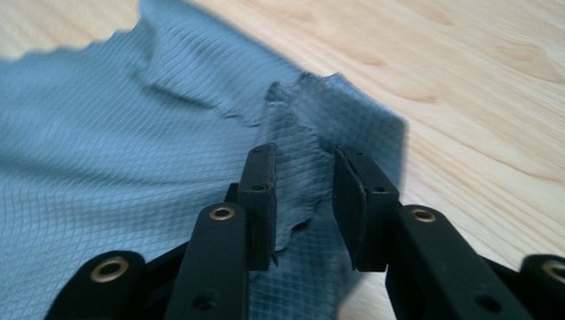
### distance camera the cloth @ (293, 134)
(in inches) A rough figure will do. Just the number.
5

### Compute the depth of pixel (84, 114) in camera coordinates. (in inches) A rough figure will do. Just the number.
5

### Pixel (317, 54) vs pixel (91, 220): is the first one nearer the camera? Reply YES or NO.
NO.

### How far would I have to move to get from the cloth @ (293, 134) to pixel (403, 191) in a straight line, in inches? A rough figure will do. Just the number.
2

